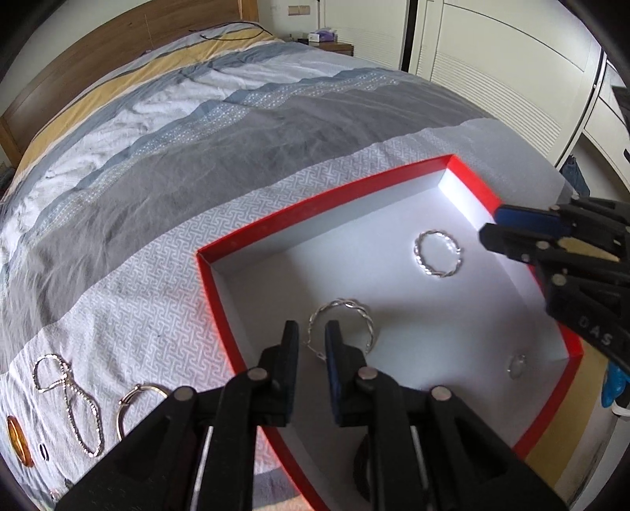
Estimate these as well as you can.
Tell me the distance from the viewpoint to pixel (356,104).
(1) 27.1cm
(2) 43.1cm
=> 1
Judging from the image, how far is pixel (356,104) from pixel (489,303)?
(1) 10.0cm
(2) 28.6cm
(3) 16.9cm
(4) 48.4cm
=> 2
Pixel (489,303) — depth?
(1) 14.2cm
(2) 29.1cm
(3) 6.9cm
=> 1
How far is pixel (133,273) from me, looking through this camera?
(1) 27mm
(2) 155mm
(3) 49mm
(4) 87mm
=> 2
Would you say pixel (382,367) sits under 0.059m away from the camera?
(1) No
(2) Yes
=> 1
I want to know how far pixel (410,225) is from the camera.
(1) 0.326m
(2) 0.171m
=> 2
